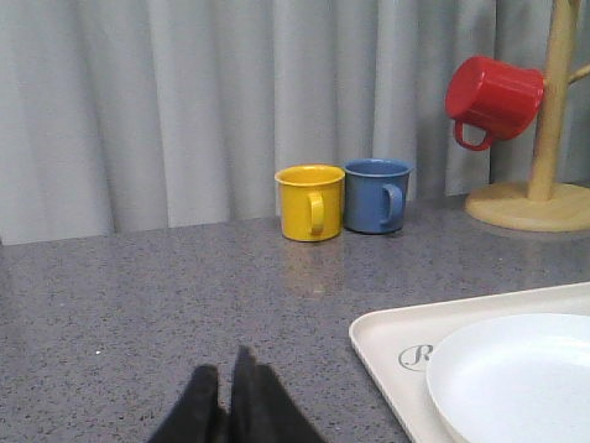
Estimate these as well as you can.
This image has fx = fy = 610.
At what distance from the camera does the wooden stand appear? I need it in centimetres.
65.9cm
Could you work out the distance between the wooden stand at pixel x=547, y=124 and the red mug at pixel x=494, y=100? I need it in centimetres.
8.9cm
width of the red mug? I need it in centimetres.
9.6cm
